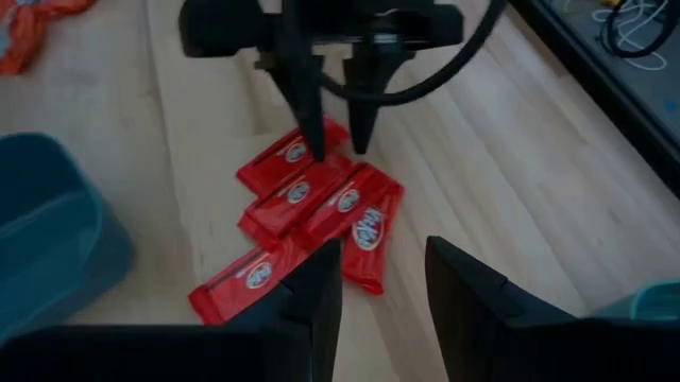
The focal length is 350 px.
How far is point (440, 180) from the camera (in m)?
0.280
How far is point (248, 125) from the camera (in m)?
0.294
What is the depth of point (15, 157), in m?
0.216
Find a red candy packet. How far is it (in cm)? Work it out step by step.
Position in the image: (364, 253)
Edge pixels: (350, 232), (387, 239)
Size in pixels = √((387 − 350)² + (239 − 232)²) = 38 px
True size ≈ 2.7 cm
Distance from the camera = focal length × true size ÷ size in pixels = 350 × 2.7 ÷ 38 = 24.9 cm
